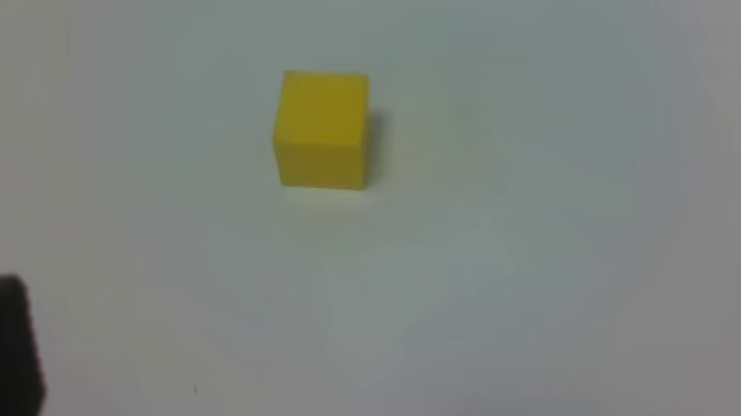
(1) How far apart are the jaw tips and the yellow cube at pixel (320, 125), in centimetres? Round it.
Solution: About 26 cm.
